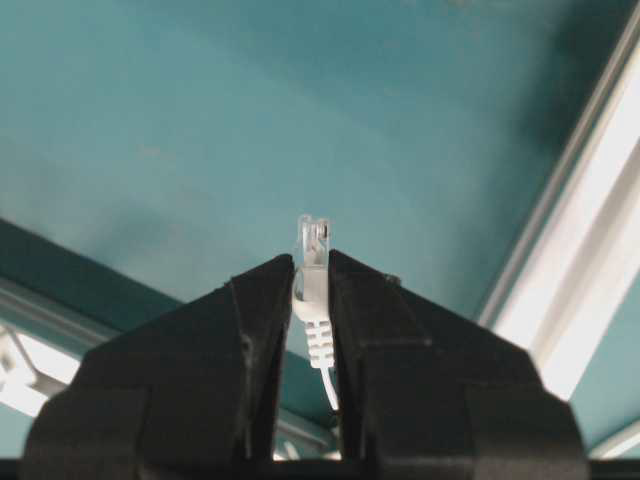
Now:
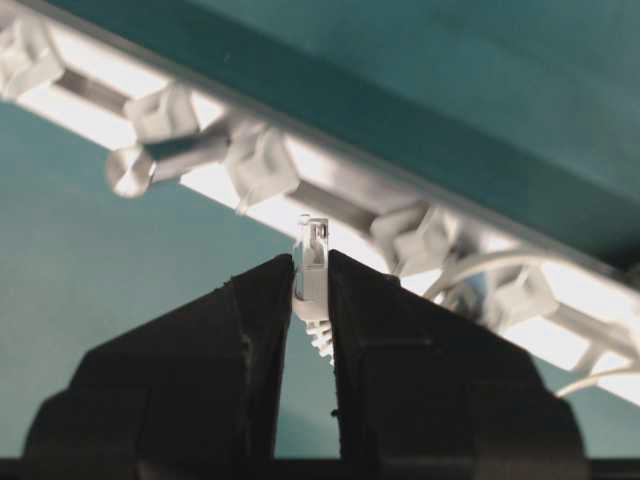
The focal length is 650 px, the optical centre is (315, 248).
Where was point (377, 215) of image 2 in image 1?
hidden
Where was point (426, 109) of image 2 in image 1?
[161, 296]
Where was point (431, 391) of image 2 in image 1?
on the gripper
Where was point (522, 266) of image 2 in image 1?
hidden
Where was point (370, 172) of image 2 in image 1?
hidden
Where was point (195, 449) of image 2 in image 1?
on the gripper
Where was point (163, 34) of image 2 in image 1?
out of view
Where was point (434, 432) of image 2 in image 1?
on the gripper
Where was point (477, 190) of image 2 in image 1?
hidden
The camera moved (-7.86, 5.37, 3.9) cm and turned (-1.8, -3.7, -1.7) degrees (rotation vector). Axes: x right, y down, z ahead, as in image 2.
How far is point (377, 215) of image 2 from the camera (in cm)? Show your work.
In image 1: hidden, so can't triangulate
Estimated depth ≈ 19.2 cm
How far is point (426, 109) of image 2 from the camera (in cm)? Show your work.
In image 1: (161, 296)
Lens distortion: small
With the camera's turn undone = (161, 296) rotated by (1.8, 3.7, 1.7) degrees = (204, 271)
Parallax in x = 204 - 426 = -222 px
Pixels from centre = 204 - 315 = -111 px
Depth = (focal length * move right - pixels from centre * move ahead) / parallax = (650 * (-7.86) - (-111) * 3.9) / (-222) = (-5109 - (-432.9)) / (-222) = -4676.1 / (-222) = 21.1 cm
